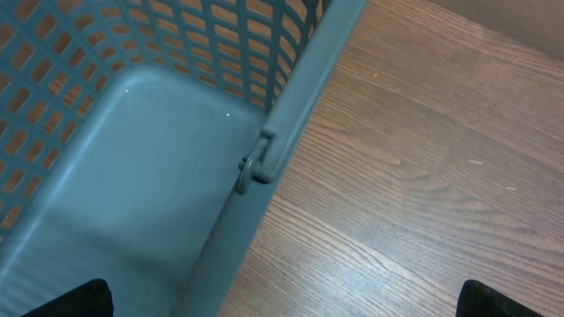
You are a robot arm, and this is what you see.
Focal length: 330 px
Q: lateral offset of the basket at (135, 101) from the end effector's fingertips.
Left by 186 mm.
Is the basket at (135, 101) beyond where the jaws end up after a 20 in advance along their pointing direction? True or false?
False.
